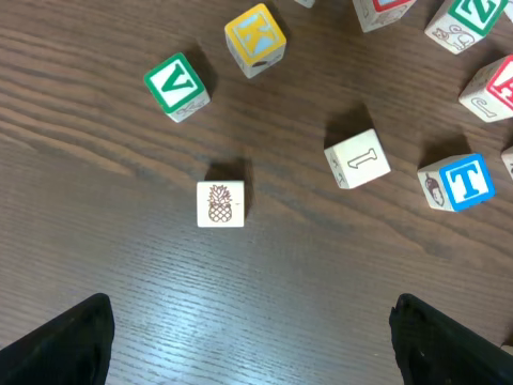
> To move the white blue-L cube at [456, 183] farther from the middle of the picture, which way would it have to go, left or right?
right
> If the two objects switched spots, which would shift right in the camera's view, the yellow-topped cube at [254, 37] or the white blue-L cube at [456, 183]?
the yellow-topped cube
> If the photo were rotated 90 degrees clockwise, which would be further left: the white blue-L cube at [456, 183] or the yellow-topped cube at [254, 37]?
the white blue-L cube
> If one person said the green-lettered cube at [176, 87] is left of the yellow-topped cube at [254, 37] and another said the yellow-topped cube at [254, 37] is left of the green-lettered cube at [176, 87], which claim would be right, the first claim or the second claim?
the first claim
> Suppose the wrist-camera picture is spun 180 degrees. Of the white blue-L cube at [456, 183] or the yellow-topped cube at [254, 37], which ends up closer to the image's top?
the white blue-L cube
